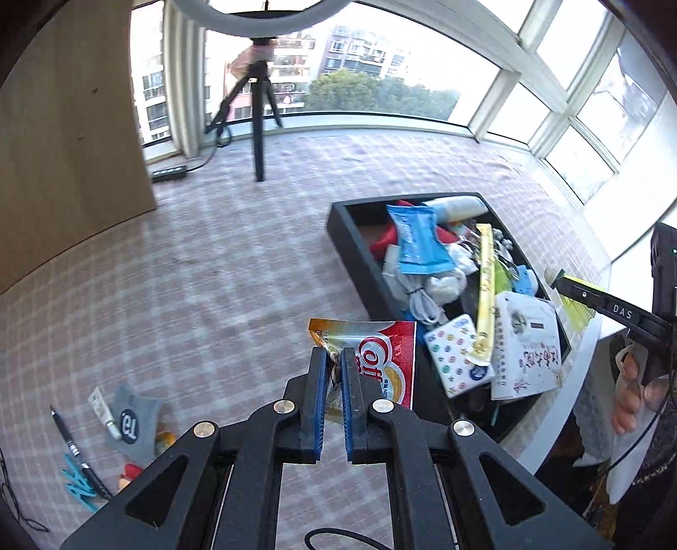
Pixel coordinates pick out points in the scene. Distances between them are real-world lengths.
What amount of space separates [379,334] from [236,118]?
50.2 cm

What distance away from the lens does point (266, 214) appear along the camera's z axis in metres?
0.337

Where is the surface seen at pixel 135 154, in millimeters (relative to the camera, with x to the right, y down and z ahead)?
(-230, -152, 207)

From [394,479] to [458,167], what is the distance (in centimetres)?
70.6

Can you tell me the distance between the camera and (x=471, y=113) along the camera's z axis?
0.680 m

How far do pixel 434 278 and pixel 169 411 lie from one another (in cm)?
31.6

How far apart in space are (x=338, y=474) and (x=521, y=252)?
1.477 ft

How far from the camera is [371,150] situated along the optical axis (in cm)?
48.8

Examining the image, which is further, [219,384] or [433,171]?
[433,171]

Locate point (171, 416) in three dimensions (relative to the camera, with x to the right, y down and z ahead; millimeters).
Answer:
(-160, 129, 196)

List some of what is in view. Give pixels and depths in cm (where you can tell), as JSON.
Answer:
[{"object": "blue clip", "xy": [78, 487]}, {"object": "pink checked cloth", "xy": [220, 271], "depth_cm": 28.2}, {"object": "long yellow stick packet", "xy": [485, 292]}, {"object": "grey packet", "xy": [133, 427], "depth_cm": 17.5}, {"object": "blue wrapper", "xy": [417, 241], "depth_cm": 30.1}, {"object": "black pen", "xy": [74, 449]}]

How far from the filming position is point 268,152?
1.328ft

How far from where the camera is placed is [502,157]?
765 millimetres

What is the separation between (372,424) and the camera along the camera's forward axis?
73 millimetres

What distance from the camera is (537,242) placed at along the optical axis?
20.88 inches

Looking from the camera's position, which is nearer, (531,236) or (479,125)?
(531,236)

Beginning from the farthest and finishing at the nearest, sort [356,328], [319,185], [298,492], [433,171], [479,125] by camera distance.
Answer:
[479,125] > [433,171] > [319,185] > [298,492] > [356,328]

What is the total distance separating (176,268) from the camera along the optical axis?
10.58 inches
